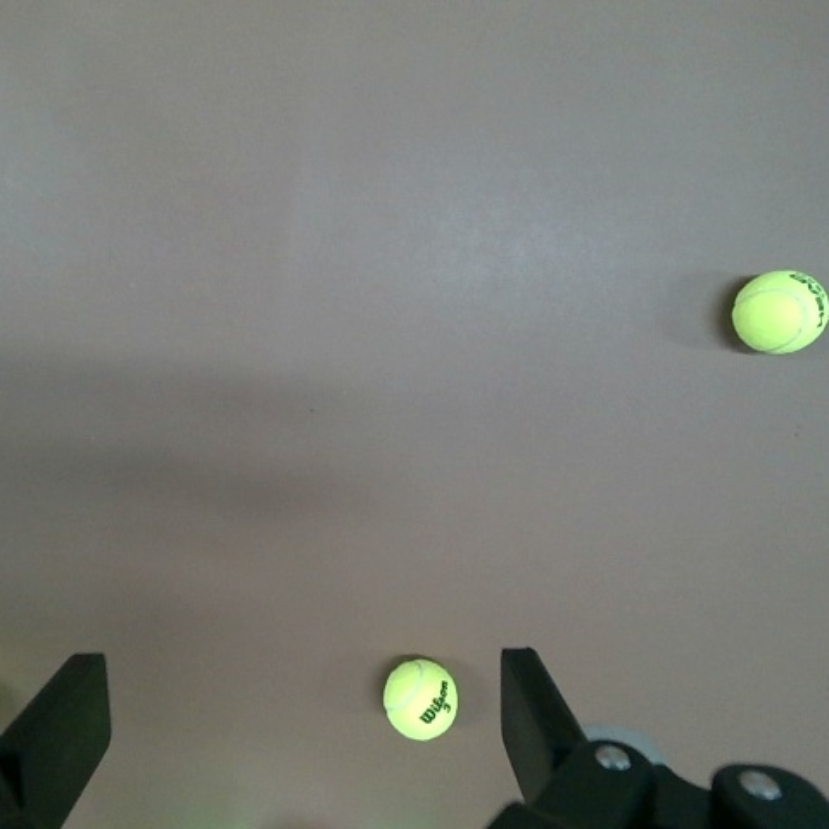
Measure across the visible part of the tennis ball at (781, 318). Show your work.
Physical size: about 6.4 cm
Edges: (781, 272), (781, 353)
Size in pixels = 353 - 272 = 81 px
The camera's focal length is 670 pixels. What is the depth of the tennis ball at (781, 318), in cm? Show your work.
Distance = focal length * physical size / size in pixels = 670 * 6.4 / 81 = 52.9 cm
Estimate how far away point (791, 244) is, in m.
0.562
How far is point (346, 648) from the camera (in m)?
0.646
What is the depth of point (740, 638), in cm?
62.4
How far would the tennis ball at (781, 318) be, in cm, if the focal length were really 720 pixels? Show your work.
Distance = focal length * physical size / size in pixels = 720 * 6.4 / 81 = 56.9 cm
